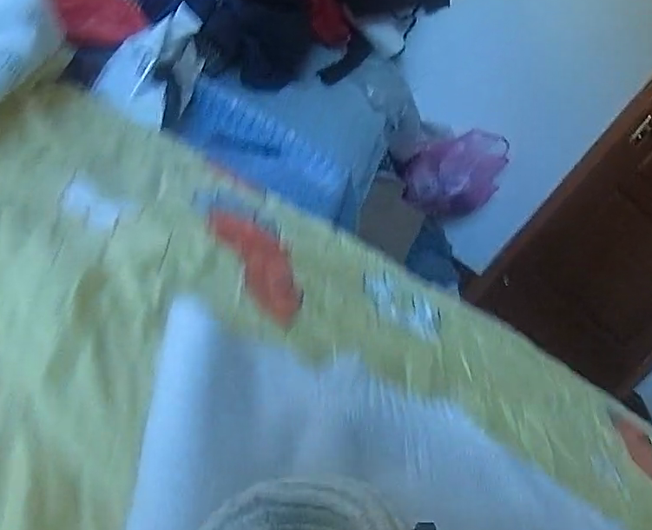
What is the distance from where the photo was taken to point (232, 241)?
52.7cm

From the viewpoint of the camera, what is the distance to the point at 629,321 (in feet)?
7.824

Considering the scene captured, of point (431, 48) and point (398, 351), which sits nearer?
point (398, 351)

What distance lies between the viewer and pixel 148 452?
28.1 centimetres

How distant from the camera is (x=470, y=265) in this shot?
7.848ft

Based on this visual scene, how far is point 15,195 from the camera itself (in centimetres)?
40.7

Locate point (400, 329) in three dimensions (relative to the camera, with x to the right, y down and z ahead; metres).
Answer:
(0.068, 0.059, 0.589)

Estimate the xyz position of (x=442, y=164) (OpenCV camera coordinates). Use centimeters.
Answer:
(35.6, -31.9, 199.2)

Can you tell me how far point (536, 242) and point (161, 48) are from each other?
1898mm

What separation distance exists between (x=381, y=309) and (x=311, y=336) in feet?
0.416

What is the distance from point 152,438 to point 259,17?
1308mm

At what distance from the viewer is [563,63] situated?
2077mm

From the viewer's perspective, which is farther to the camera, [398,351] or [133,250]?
[398,351]

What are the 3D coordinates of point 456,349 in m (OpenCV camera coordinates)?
(0.127, 0.081, 0.619)

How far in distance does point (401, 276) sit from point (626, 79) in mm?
1821

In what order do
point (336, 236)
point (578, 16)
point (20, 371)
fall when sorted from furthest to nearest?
point (578, 16), point (336, 236), point (20, 371)

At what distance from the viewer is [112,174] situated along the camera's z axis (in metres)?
0.514

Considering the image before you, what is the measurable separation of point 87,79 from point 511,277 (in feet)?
6.477

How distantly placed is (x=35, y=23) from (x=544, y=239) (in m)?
2.092

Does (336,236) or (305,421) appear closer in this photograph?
(305,421)

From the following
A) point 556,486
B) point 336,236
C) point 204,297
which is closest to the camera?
point 204,297

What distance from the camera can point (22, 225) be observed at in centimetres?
38.2

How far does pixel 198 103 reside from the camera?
793mm
